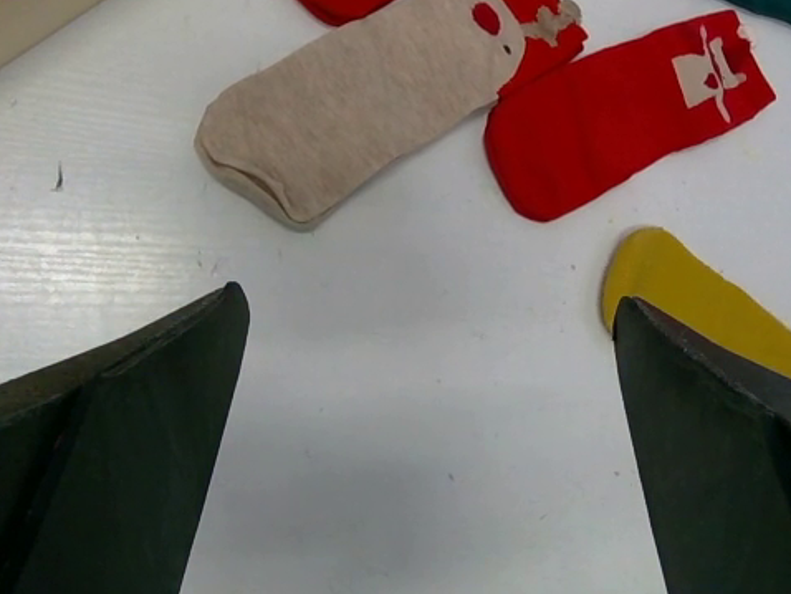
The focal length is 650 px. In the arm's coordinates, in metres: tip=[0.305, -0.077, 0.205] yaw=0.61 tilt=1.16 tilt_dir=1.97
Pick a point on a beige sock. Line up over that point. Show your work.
Beige sock: at (298, 134)
Where the gripper would land: (280, 348)
Offset right in the picture ≈ -0.002 m
Offset up in the picture ≈ 0.107 m
Picture right, in the arm's axes = (cos(yaw), sin(yaw)) = (cos(0.61), sin(0.61)) = (0.820, 0.573)
Picture up, in the arm's axes = (-sin(yaw), cos(yaw)) = (-0.573, 0.820)
Move = offset right · picture right + offset up · picture up = -0.002 · (0.820, 0.573) + 0.107 · (-0.573, 0.820) = (-0.063, 0.087) m
Target = tip + move = (0.305, -0.077) + (-0.063, 0.087) = (0.242, 0.010) m
Distance to move = √((-0.063)² + 0.087²) = 0.107 m
Already lined up (within 0.02 m)? 0.107 ≥ 0.02, so no
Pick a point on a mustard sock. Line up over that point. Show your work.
Mustard sock: at (654, 268)
Where the gripper would land: (280, 348)
Offset right in the picture ≈ 0.233 m
Offset up in the picture ≈ 0.058 m
Picture right, in the arm's axes = (cos(yaw), sin(yaw)) = (cos(0.61), sin(0.61)) = (0.820, 0.573)
Picture up, in the arm's axes = (-sin(yaw), cos(yaw)) = (-0.573, 0.820)
Move = offset right · picture right + offset up · picture up = 0.233 · (0.820, 0.573) + 0.058 · (-0.573, 0.820) = (0.158, 0.181) m
Target = tip + move = (0.305, -0.077) + (0.158, 0.181) = (0.463, 0.104) m
Distance to move = √(0.158² + 0.181²) = 0.240 m
Already lined up (within 0.02 m)? 0.240 ≥ 0.02, so no
